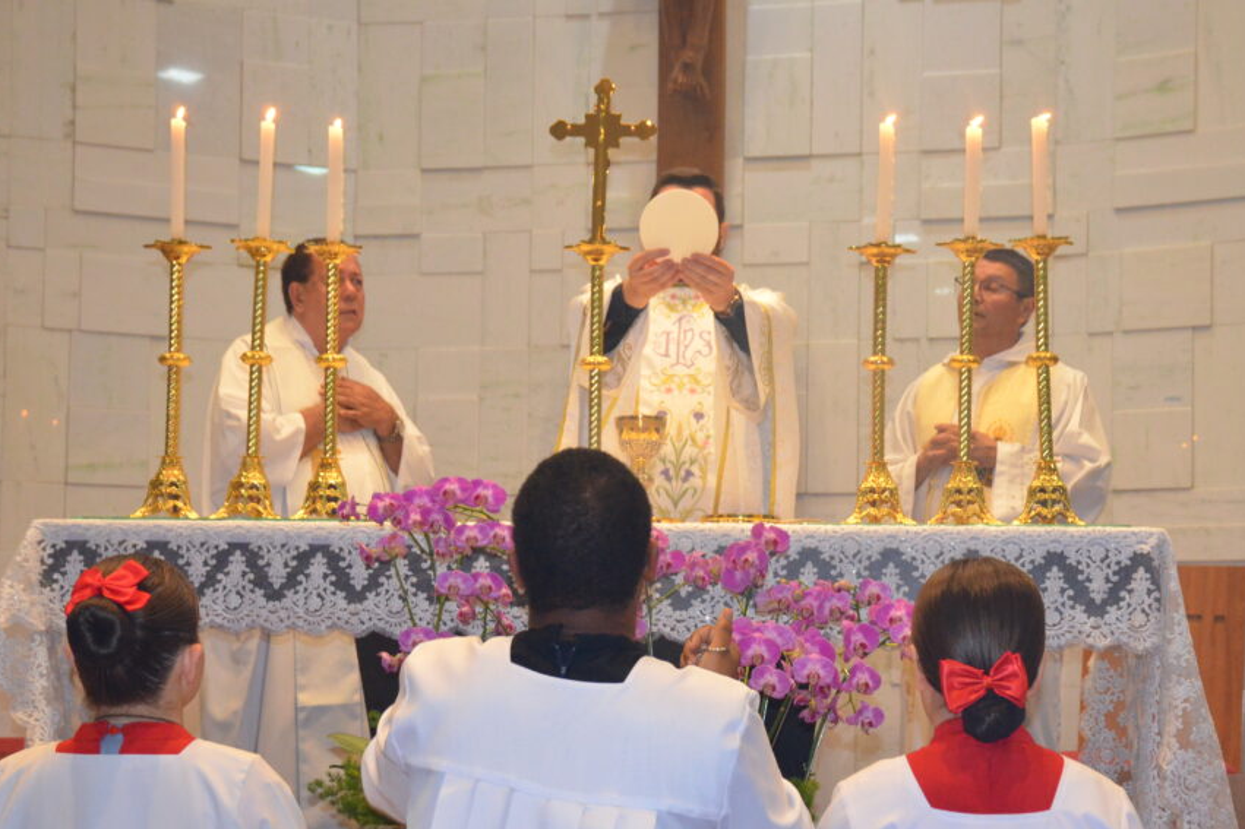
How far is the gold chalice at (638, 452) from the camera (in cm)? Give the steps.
Opposite edges: (646, 413), (647, 491)
Physical span ≈ 20.5 cm
Span in the image = √((647 - 646)² + (491 - 413)²) = 78 px
Focal length ≈ 1720 px
Depth = focal length × physical span / span in the image = 1720 × 20.5 / 78 = 452.1 cm
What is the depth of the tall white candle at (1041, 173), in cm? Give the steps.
Opposite edges: (1042, 112), (1041, 235)
Physical span ≈ 30.5 cm
Span in the image = √((1042 - 1041)² + (235 - 112)²) = 123 px
Depth = focal length × physical span / span in the image = 1720 × 30.5 / 123 = 426.5 cm
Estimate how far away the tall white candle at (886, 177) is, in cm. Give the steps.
Opposite edges: (887, 114), (883, 242)
Physical span ≈ 32.5 cm
Span in the image = √((887 - 883)² + (242 - 114)²) = 128 px
Depth = focal length × physical span / span in the image = 1720 × 32.5 / 128 = 436.7 cm
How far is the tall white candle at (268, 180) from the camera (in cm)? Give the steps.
Opposite edges: (270, 106), (263, 238)
Physical span ≈ 34.4 cm
Span in the image = √((270 - 263)² + (238 - 106)²) = 132 px
Depth = focal length × physical span / span in the image = 1720 × 34.4 / 132 = 448.2 cm
